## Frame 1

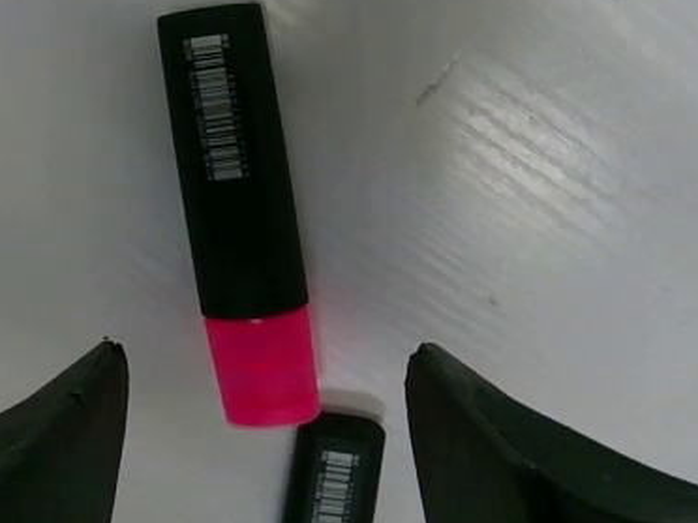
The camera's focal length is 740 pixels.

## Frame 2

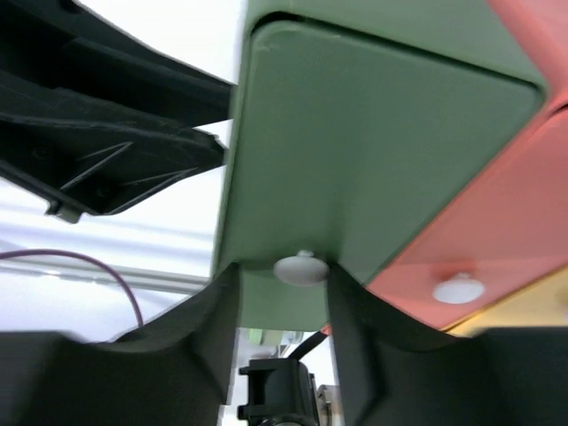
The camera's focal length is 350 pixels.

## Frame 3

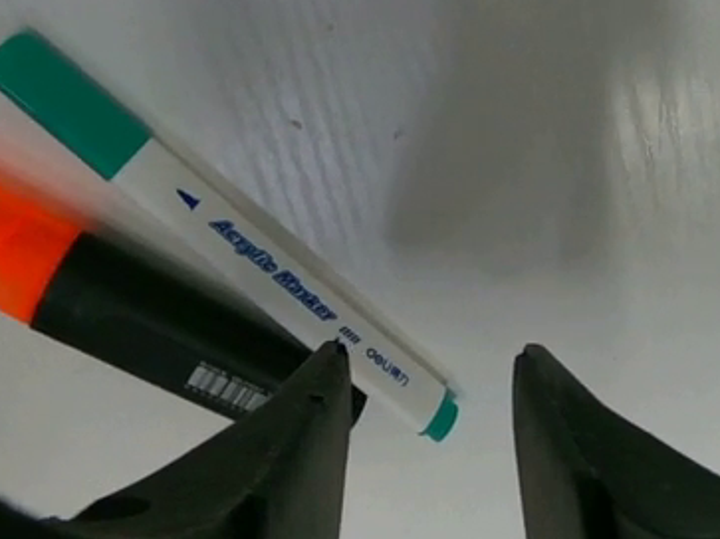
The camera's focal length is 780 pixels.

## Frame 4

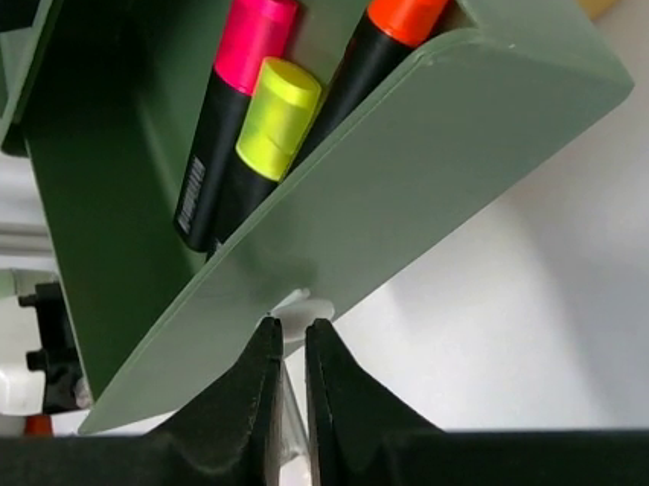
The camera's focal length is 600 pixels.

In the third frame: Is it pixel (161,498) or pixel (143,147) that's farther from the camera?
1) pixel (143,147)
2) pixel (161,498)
1
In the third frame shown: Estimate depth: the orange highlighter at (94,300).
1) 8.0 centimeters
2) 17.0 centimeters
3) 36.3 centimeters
2
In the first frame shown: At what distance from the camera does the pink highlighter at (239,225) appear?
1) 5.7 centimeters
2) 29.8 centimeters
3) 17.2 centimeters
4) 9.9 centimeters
3
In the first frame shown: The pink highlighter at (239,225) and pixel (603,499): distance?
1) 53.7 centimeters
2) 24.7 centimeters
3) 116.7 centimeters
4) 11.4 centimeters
4
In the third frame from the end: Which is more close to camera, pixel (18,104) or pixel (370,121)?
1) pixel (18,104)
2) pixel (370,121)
2
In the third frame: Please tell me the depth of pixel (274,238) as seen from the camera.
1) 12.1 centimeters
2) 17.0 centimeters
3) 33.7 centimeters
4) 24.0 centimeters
2
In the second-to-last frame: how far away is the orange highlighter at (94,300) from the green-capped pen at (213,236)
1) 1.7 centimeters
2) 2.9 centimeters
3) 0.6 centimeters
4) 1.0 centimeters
2
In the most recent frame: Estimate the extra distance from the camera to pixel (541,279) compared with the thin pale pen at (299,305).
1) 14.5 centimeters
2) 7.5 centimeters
1
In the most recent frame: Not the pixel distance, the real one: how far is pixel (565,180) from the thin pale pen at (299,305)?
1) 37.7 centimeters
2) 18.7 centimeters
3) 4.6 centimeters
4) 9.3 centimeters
2
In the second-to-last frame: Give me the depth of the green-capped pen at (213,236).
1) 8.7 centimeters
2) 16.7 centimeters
2
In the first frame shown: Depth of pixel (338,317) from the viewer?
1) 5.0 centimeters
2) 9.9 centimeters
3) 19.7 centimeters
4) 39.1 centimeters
3
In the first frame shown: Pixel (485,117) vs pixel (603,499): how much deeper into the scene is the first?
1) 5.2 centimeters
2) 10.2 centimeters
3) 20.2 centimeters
2
